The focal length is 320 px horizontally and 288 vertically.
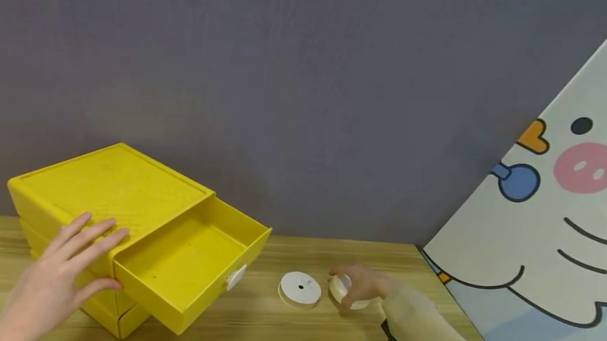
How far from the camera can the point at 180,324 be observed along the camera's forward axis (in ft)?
1.029

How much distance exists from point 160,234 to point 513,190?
2.103 feet

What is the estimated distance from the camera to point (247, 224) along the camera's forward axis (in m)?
0.461

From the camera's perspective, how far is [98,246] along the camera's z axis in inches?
12.12

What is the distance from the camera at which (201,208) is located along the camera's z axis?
0.509 metres

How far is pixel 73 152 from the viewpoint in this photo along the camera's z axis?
48.6cm

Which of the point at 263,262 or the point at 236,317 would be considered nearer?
the point at 236,317

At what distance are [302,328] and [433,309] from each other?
228 mm

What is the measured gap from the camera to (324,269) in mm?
693

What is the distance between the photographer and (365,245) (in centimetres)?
81.1

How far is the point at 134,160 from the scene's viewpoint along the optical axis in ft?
1.551

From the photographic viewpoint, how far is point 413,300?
440 millimetres

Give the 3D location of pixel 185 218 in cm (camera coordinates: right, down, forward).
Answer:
(-18.4, 8.4, 47.9)

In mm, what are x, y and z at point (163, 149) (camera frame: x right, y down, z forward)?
(-235, -40, 519)

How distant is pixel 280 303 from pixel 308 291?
0.063 metres

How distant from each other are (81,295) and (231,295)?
30.2cm

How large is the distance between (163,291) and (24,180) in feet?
0.790

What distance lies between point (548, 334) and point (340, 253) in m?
0.371

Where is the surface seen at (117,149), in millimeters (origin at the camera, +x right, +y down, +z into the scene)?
(-299, -39, 487)
